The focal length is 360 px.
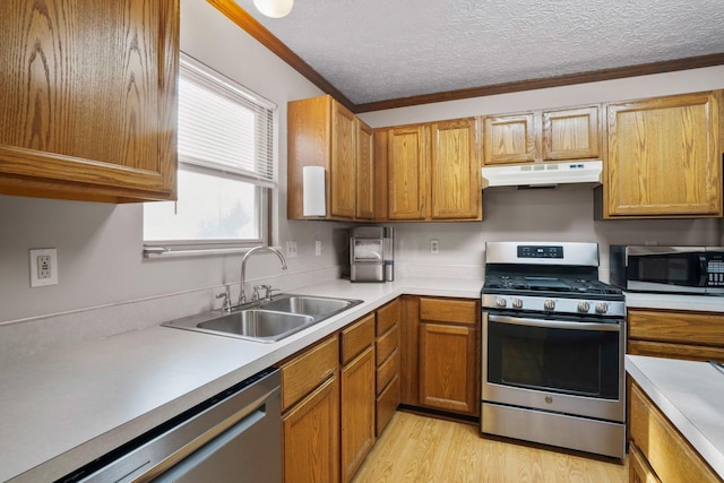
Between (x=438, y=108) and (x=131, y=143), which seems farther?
(x=438, y=108)

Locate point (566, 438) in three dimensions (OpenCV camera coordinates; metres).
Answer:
(1.18, 1.14, 2.08)

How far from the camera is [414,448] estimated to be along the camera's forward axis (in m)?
2.14

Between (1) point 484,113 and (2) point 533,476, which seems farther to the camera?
(1) point 484,113

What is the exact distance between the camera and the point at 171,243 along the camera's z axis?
1606 mm

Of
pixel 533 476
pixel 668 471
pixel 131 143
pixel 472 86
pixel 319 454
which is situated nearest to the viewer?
pixel 668 471

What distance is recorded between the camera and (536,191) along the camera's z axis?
276cm

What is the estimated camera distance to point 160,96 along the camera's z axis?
108 cm

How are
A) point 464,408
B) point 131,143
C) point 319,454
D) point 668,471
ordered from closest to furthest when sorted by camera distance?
point 668,471
point 131,143
point 319,454
point 464,408

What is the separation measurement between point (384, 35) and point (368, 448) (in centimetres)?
234

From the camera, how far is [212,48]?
1.76 meters

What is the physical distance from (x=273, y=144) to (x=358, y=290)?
1.06 m

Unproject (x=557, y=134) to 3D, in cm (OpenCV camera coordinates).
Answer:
(132, -73, 245)

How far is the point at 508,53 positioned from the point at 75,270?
257 cm

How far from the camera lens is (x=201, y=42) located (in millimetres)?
1700

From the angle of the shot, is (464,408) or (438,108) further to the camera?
(438,108)

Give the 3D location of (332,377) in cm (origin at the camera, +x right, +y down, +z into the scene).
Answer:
(-13, 58, 155)

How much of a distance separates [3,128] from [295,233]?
170 cm

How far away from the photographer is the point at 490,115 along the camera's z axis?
8.44ft

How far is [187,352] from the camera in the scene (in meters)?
1.13

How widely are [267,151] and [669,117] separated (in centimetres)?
248

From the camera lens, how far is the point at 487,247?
277 cm

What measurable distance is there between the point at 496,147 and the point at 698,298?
4.82ft
